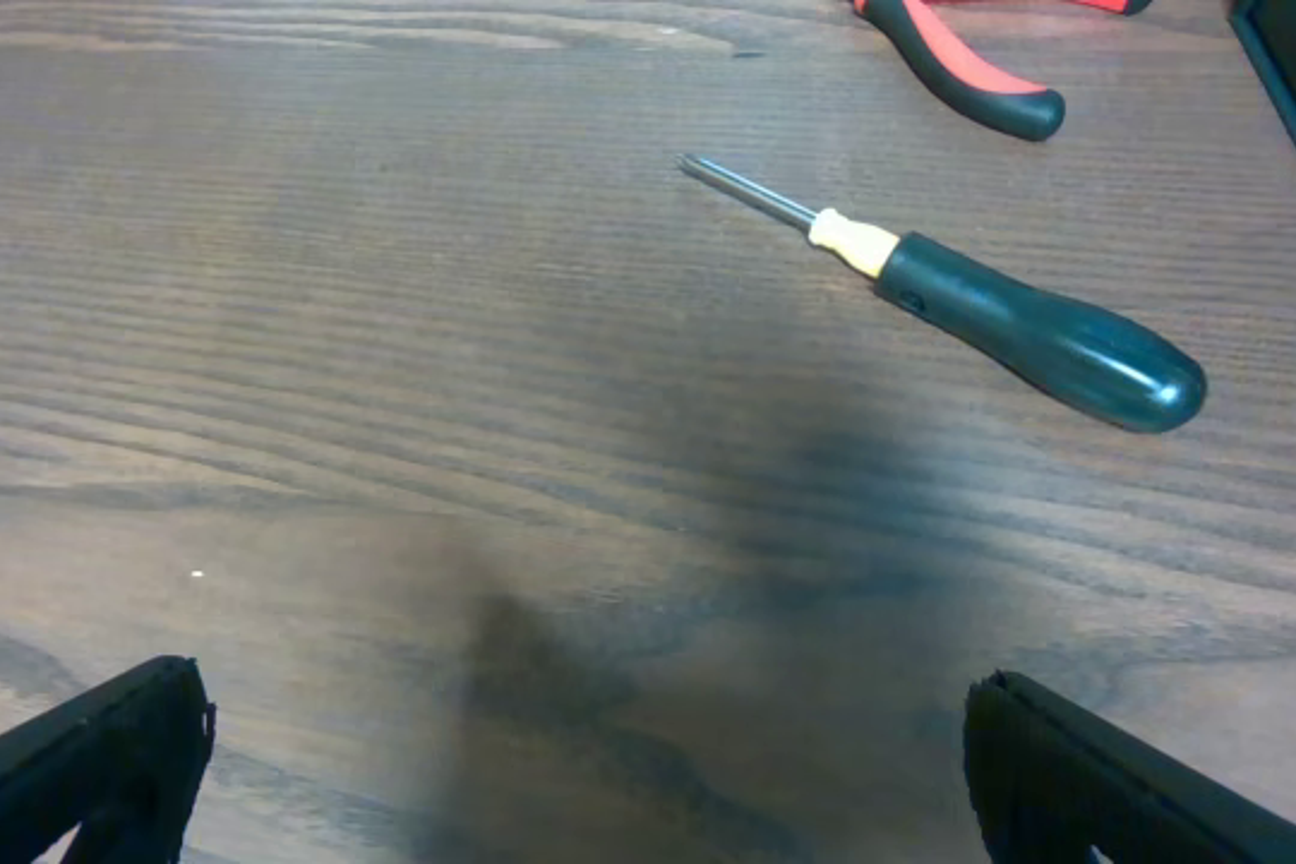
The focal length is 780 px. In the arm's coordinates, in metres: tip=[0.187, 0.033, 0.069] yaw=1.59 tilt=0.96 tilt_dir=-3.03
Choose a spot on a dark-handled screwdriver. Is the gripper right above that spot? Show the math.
Dark-handled screwdriver: pixel (1074, 346)
Spot straight below the gripper: (635, 773)
Gap right in the picture ≈ 0.106 m
Gap up in the picture ≈ 0.089 m
Picture right, in the arm's axes = (cos(yaw), sin(yaw)) = (cos(1.59), sin(1.59)) = (-0.019, 1.000)
Picture up, in the arm's axes = (-sin(yaw), cos(yaw)) = (-1.000, -0.019)
Move = gap right × picture right + gap up × picture up = 0.106 × (-0.019, 1.000) + 0.089 × (-1.000, -0.019) = (-0.091, 0.104) m
New position = tip + move = (0.187, 0.033) + (-0.091, 0.104) = (0.096, 0.137) m
Distance to move = √((-0.091)² + 0.104²) = 0.138 m
Lined up (within 0.02 m)? 0.138 ≥ 0.02, so no
